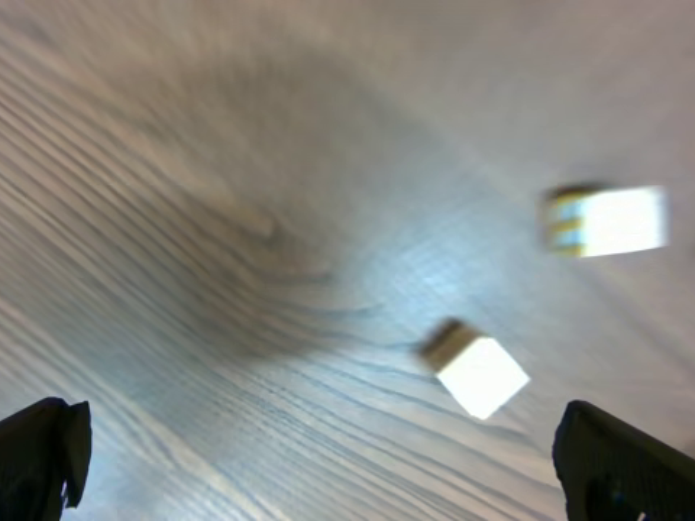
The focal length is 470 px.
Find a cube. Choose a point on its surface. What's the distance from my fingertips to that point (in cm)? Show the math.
Where the fingertips would meet: pixel (299, 428), depth: about 9.5 cm
Cube: pixel (603, 222), depth: about 22.2 cm
Forward = object depth - fingertip depth = 22.2 - 9.5 = 12.7 cm
Right of the fingertips: about 14.3 cm
Down from the fingertips: about -5.3 cm
Straight-line distance = sqrt(forward^2 + right^2 + down^2) = sqrt(12.7^2 + 14.3^2 + (-5.3)^2) = 19.8 cm
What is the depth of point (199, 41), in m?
0.242
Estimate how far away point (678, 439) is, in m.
0.264
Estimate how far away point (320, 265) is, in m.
0.250
